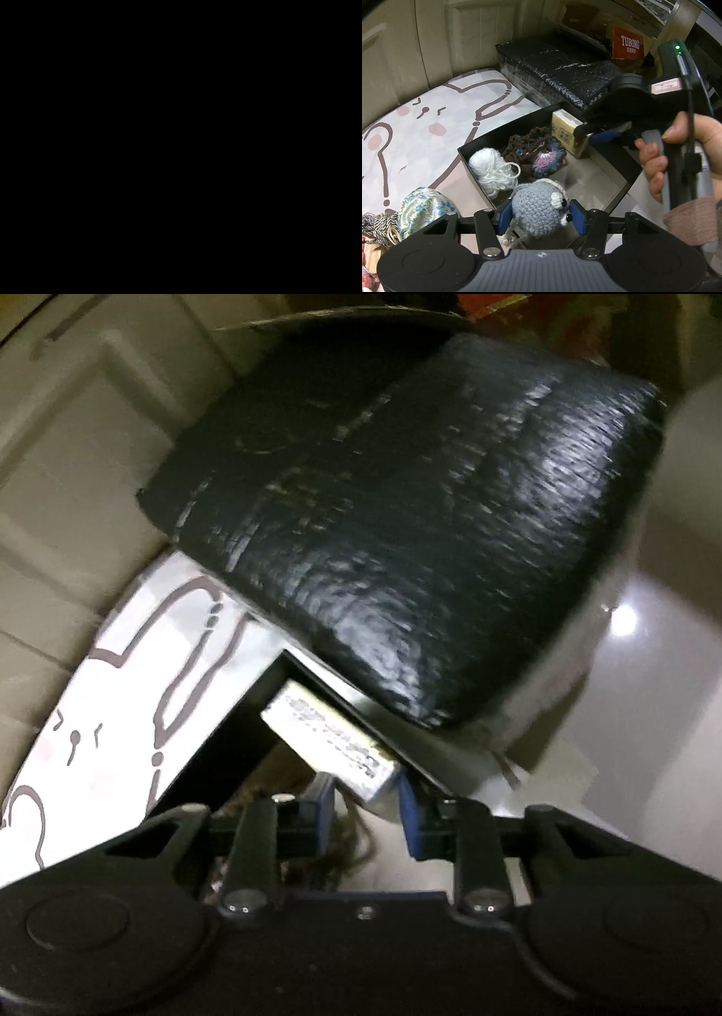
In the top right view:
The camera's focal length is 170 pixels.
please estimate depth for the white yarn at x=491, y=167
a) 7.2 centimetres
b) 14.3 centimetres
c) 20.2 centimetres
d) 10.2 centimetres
c)
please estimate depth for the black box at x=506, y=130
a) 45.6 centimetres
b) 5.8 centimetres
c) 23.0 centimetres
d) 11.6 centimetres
c)
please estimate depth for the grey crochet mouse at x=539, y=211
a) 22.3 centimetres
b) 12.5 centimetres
b)
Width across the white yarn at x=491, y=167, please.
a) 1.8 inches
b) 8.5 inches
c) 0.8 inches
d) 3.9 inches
a)
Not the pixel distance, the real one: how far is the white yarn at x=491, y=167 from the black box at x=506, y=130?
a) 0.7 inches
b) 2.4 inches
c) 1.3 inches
b)
